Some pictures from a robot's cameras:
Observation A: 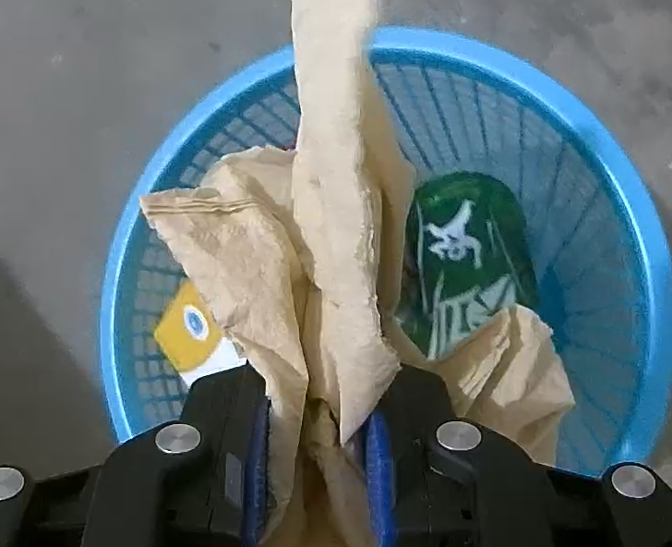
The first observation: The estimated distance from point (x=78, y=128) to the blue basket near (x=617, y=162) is 58.5 cm.
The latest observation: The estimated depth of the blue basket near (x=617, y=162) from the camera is 18.2 cm.
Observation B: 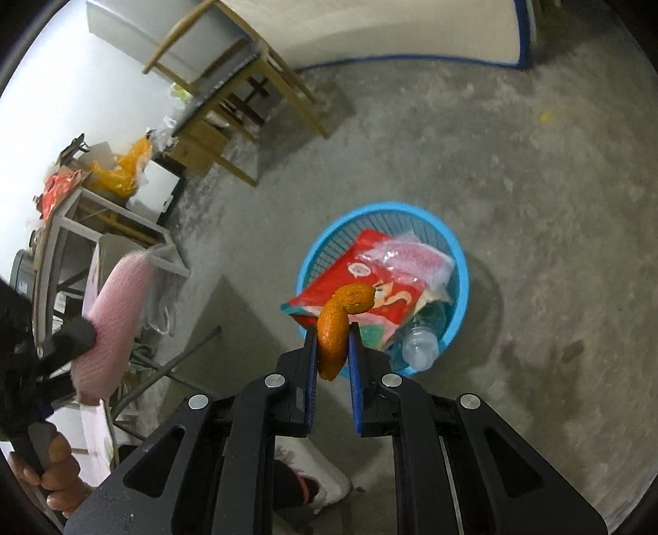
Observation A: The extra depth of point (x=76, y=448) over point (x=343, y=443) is 46.4 cm.
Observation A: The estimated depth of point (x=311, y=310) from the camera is 10.2 cm.
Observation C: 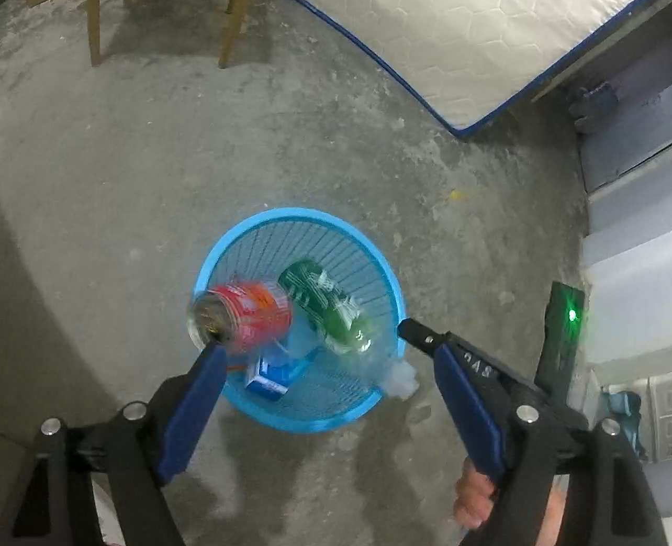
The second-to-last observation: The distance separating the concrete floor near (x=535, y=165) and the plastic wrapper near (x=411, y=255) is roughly 46.7 cm.
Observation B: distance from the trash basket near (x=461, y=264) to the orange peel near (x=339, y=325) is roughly 22.8 cm
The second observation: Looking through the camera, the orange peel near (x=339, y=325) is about 10.8 cm away.
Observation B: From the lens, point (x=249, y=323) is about 73.4 cm away.
